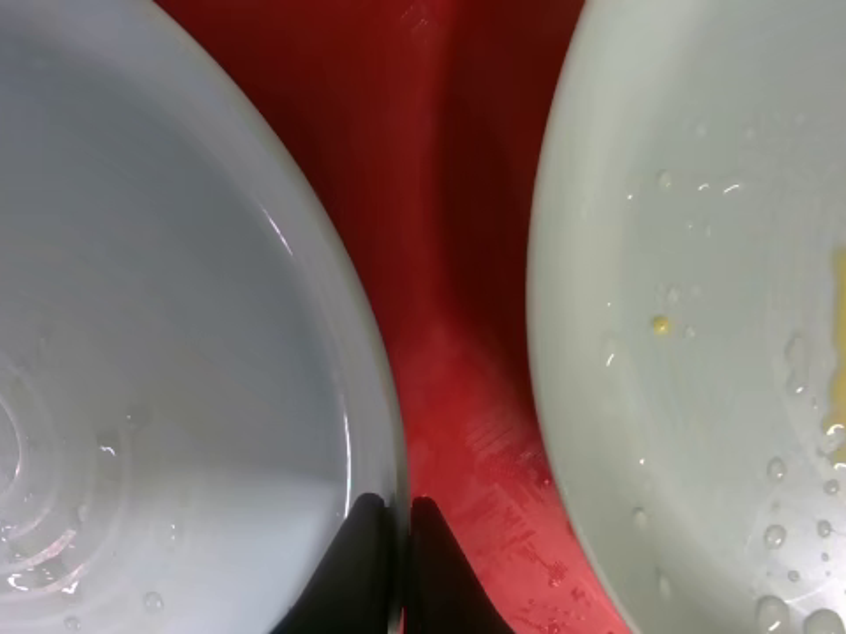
hand lined up w/ the white plate at (120, 423) to within 2 centimetres?
no
If we only count the gripper's forward direction, how far is the white plate at (120, 423) from the fingertips?
1.7 centimetres
